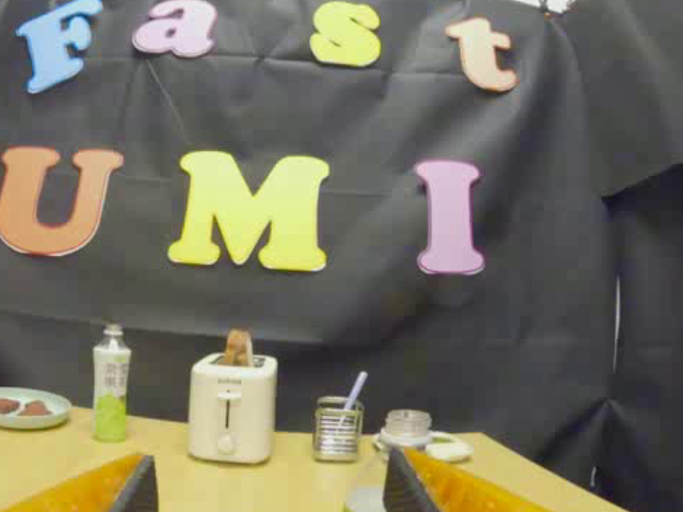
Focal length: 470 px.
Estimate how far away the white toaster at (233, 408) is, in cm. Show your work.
Physical size ≈ 11.8 cm
Opposite edges: (190, 406), (274, 410)
Apparent size = sqrt((274 - 190)^2 + (410 - 406)^2) = 84 px
Distance from the camera = focal length * physical size / apparent size = 470 * 11.8 / 84 = 66.0 cm
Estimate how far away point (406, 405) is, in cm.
90.6
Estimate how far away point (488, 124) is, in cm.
101.1
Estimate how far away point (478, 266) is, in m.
0.948
